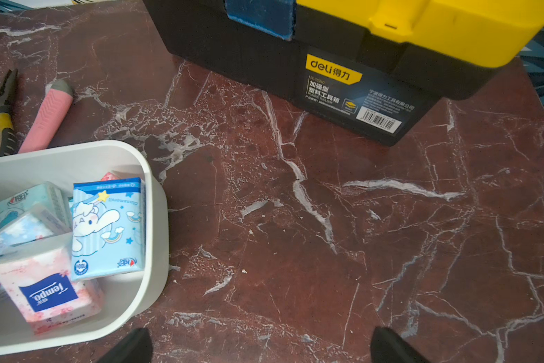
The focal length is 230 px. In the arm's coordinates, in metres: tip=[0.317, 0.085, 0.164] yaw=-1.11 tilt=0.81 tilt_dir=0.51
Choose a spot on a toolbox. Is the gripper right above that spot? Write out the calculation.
Toolbox: pixel (364, 61)
Going straight down, the gripper lands at: (267, 314)
Offset right in the image ≈ 0.080 m
Offset up in the image ≈ 0.181 m
Image right, in the arm's axes = (cos(yaw), sin(yaw)) = (cos(-1.11), sin(-1.11)) = (0.445, -0.896)
Image up, in the arm's axes = (-sin(yaw), cos(yaw)) = (0.896, 0.445)
Move = offset right × image right + offset up × image up = 0.080 × (0.445, -0.896) + 0.181 × (0.896, 0.445) = (0.198, 0.009) m
Goal = tip + move = (0.317, 0.085) + (0.198, 0.009) = (0.515, 0.094) m
Distance to move = √(0.198² + 0.009²) = 0.198 m
Lined up (within 0.02 m)? 0.198 ≥ 0.02, so no
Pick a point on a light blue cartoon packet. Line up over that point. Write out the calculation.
Light blue cartoon packet: pixel (106, 209)
Going straight down, the gripper lands at: (267, 314)
Offset right in the image ≈ -0.130 m
Offset up in the image ≈ 0.077 m
Image right, in the arm's axes = (cos(yaw), sin(yaw)) = (cos(-1.11), sin(-1.11)) = (0.445, -0.896)
Image up, in the arm's axes = (-sin(yaw), cos(yaw)) = (0.896, 0.445)
Move = offset right × image right + offset up × image up = -0.130 × (0.445, -0.896) + 0.077 × (0.896, 0.445) = (0.011, 0.151) m
Goal = tip + move = (0.317, 0.085) + (0.011, 0.151) = (0.328, 0.236) m
Distance to move = √(0.011² + 0.151²) = 0.151 m
Lined up before the move (within 0.02 m)? 0.151 ≥ 0.02, so no
